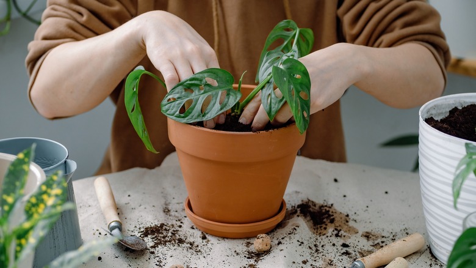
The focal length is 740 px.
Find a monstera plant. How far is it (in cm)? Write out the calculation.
Location: (222, 91)
Edges: (129, 115), (304, 67)
Size in the image = √((304 − 129)² + (115 − 67)²) = 181 px
True size ≈ 23.8 cm
Distance = focal length × true size / size in the image = 740 × 23.8 / 181 = 97.3 cm
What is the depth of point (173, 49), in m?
1.034
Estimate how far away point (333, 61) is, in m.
1.080
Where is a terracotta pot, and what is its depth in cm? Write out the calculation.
Location: (235, 175)
Edges: (180, 166), (287, 182)
Size in the image = √((287 − 180)² + (182 − 166)²) = 108 px
True size ≈ 14.6 cm
Distance = focal length × true size / size in the image = 740 × 14.6 / 108 = 100.0 cm
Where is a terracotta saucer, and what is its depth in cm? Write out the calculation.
Location: (235, 227)
Edges: (188, 218), (284, 218)
Size in the image = 284 − 188 = 96 px
True size ≈ 13.4 cm
Distance = focal length × true size / size in the image = 740 × 13.4 / 96 = 103.3 cm
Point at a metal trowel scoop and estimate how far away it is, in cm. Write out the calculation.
Location: (113, 215)
Edges: (95, 180), (134, 249)
Size in the image = √((134 − 95)² + (249 − 180)²) = 79 px
True size ≈ 11.5 cm
Distance = focal length × true size / size in the image = 740 × 11.5 / 79 = 107.7 cm
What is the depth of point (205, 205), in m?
1.037
